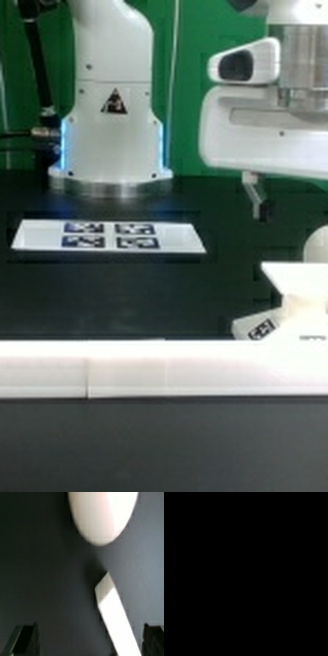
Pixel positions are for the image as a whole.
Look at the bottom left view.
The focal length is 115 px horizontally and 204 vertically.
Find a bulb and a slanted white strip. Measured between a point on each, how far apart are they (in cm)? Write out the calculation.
Bulb: at (102, 514), depth ≈ 8.6 cm
Slanted white strip: at (113, 613), depth ≈ 12.2 cm
Gap across the image ≈ 5.2 cm
Depth gap = 12.2 − 8.6 = 3.6 cm
Distance = √(gap across the image² + depth gap²) = √(5.2² + 3.6²) = 6.3 cm
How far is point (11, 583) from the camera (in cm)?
14.7
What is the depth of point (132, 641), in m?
0.13
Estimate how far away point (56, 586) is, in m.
0.15
